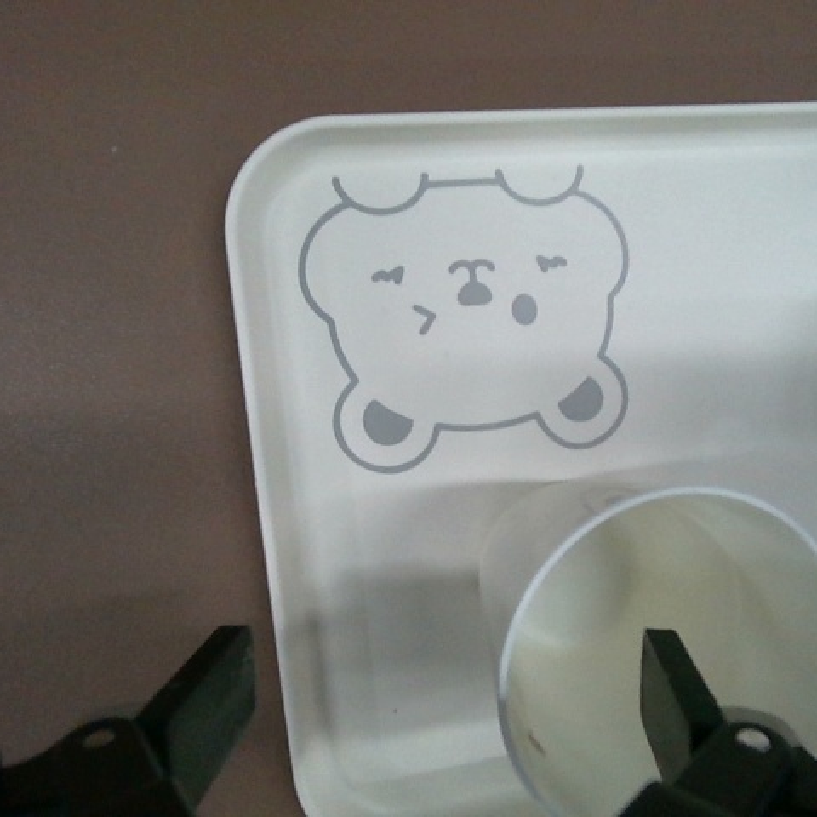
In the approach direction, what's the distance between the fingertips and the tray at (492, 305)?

2 inches or so.

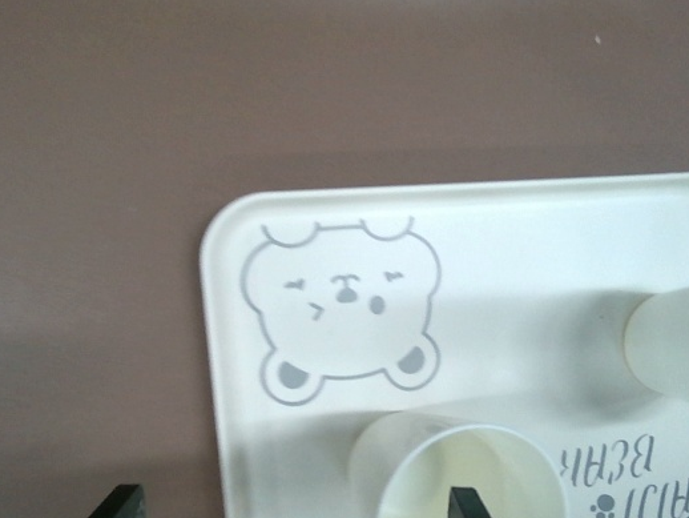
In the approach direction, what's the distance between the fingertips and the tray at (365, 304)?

4 inches or so.

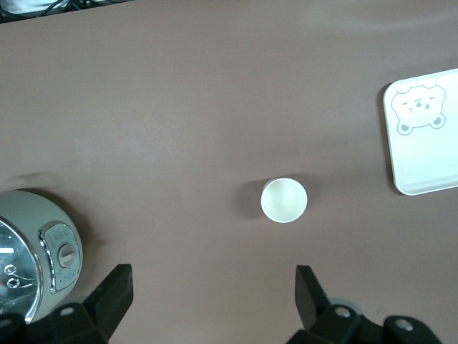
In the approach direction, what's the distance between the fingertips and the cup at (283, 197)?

13 inches or so.

